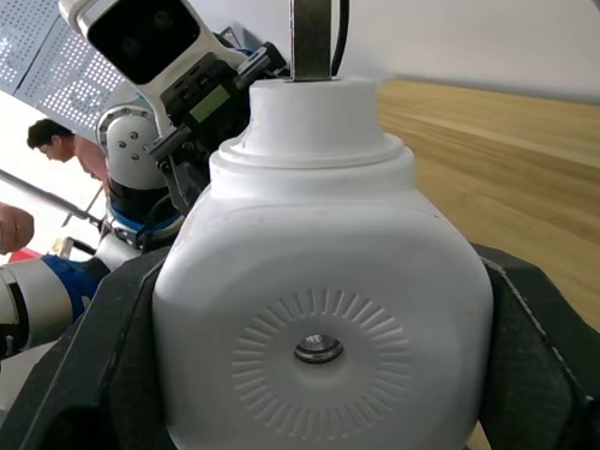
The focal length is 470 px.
Input: From the camera's point of view, is the surface at <457, 403> or the surface at <107, 247> farther away?
Options: the surface at <457, 403> | the surface at <107, 247>
Output: the surface at <107, 247>
Input: What distance separates the surface at <107, 247> from the surface at <562, 193>?
Options: 217 millimetres | 396 millimetres
Output: 396 millimetres
Input: What's the as-the-crow-flies distance from the surface at <157, 297> to the surface at <486, 120>?
Options: 282 millimetres | 553 millimetres
Output: 553 millimetres
Input: Which one is farther, camera-wise: the surface at <157, 297> or the surface at <562, 193>?
Options: the surface at <157, 297> | the surface at <562, 193>
Output: the surface at <562, 193>
Input: How far is the surface at <327, 39> to the surface at <457, 403>?
Options: 46 millimetres | 134 millimetres | 94 millimetres | 66 millimetres
Output: 66 millimetres
